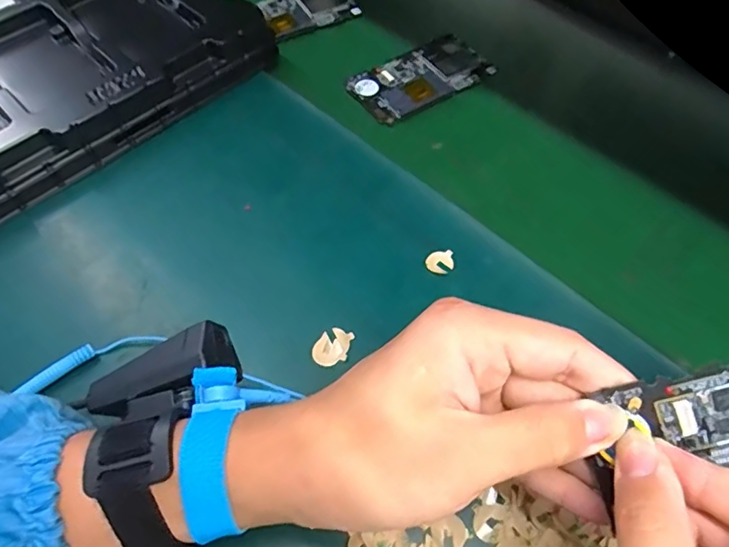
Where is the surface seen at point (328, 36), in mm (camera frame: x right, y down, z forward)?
(-34, -222, 492)

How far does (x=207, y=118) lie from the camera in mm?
433

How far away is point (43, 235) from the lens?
1.200 feet

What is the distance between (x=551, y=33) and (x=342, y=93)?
43.0 centimetres

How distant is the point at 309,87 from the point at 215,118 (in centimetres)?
8.3

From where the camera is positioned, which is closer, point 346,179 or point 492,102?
point 346,179

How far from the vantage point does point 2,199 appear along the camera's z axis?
360mm

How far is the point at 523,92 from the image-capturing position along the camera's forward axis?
2.533 ft

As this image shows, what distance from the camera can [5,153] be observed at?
1.176ft

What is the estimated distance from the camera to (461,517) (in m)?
0.266

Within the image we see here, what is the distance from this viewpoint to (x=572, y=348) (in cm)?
20.1

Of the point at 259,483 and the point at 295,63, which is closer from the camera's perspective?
the point at 259,483

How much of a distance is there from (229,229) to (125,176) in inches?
3.92

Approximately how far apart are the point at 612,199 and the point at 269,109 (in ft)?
0.894

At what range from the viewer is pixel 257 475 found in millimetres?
196

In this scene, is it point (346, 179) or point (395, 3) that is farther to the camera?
point (395, 3)

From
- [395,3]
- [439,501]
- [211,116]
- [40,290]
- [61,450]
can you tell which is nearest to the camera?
[439,501]

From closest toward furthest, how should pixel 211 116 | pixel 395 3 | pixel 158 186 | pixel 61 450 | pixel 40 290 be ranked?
pixel 61 450
pixel 40 290
pixel 158 186
pixel 211 116
pixel 395 3

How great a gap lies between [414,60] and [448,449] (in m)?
0.383

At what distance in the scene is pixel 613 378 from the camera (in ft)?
0.666

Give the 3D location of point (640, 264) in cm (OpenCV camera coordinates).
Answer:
(18.8, -0.6, 35.8)

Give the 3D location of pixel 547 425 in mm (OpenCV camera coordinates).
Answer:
(65, 54, 188)

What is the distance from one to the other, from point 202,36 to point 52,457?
1.114 ft
